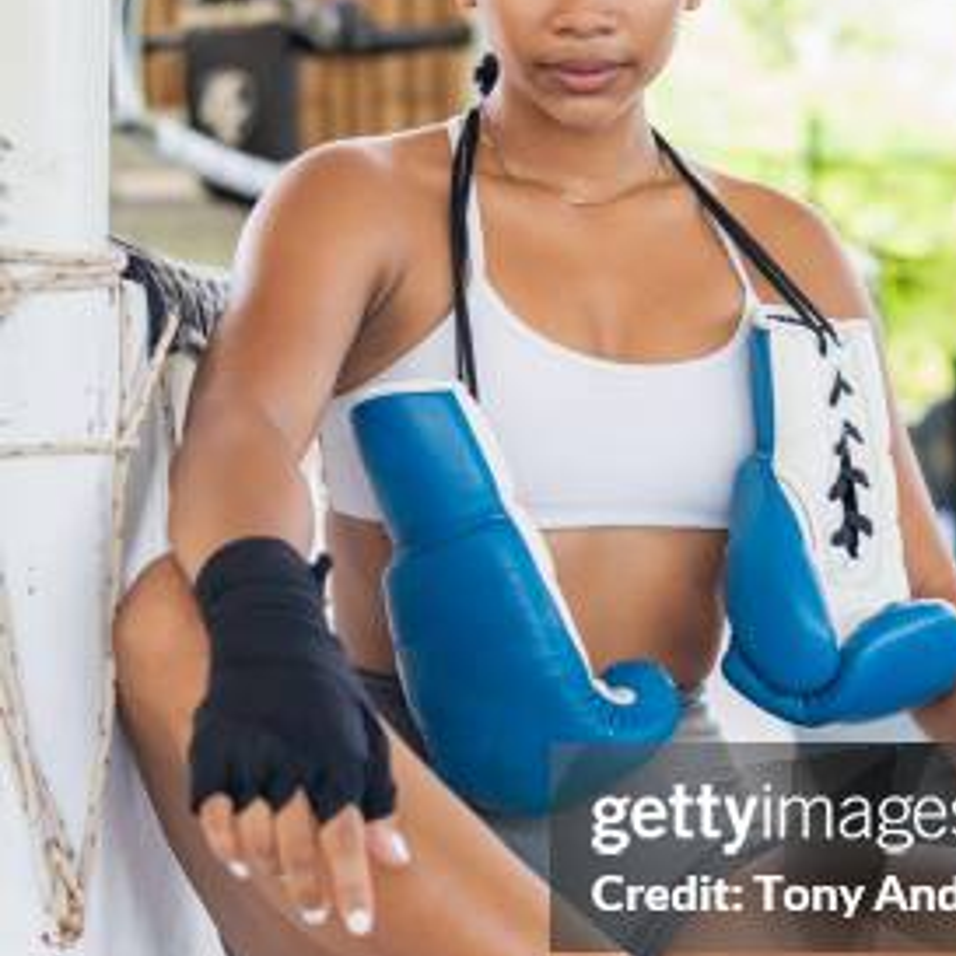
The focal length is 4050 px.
**Width of the black hand wrap at column 281, row 691 greater than 0.06 m?**
Yep

**So how long's the blue boxing glove at column 492, row 618, in m? No need to be exact.**
0.3

**I want to know how far the black hand wrap at column 281, row 691 is from the camera. Measure in m. No need to be exact.**
2.2

**need distance the black hand wrap at column 281, row 691 to the blue boxing glove at column 492, row 618
Measure in m. No need to be exact.**
0.3

